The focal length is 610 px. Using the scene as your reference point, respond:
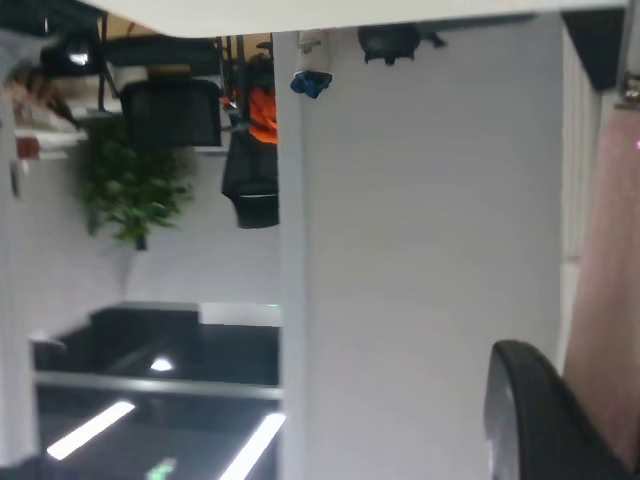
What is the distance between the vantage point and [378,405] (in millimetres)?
1591

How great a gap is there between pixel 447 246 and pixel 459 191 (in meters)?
0.135

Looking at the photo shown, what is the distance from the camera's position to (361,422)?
63.40 inches

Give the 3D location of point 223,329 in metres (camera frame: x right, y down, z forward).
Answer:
(-1.050, 0.842, 6.245)

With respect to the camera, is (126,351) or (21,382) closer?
(21,382)

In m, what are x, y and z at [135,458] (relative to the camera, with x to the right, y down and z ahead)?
(-1.539, 1.707, 4.982)

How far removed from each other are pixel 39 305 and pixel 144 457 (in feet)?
5.572

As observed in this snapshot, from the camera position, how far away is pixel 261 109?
3.420 metres

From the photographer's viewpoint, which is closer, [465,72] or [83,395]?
[465,72]

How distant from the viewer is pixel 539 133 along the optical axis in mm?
1372

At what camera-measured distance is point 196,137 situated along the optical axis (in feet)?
9.683

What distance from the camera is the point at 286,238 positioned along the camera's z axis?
1584 millimetres

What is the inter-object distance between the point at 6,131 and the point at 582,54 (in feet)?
4.937

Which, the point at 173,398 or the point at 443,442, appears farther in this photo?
the point at 173,398

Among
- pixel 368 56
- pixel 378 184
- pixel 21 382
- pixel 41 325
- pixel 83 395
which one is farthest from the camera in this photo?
pixel 83 395

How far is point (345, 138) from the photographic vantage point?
1495 millimetres

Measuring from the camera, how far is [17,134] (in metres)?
2.144

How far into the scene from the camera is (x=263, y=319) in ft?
20.125

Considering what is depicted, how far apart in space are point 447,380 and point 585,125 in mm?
683

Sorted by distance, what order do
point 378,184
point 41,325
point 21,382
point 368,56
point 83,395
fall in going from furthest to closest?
point 83,395, point 41,325, point 21,382, point 378,184, point 368,56

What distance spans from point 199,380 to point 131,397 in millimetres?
684

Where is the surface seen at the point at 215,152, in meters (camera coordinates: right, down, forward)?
(-1.078, -0.920, 5.954)

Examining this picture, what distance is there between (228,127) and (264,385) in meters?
3.450
